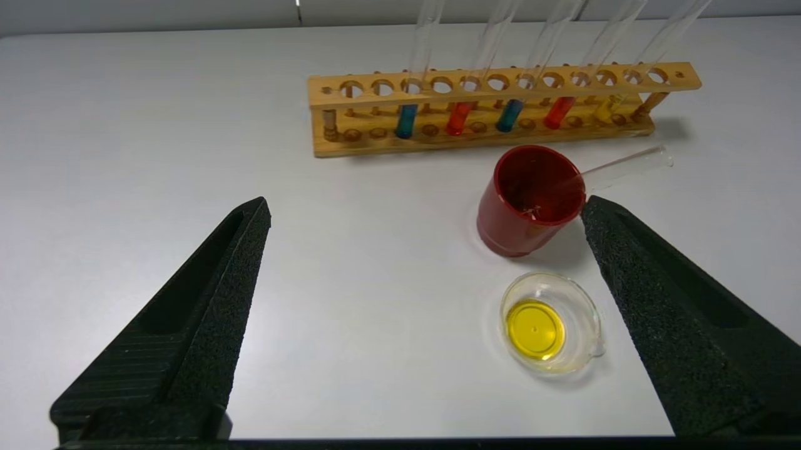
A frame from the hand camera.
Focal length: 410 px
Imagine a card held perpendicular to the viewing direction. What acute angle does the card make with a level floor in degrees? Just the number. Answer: 27
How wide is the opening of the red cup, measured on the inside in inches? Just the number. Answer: 3.0
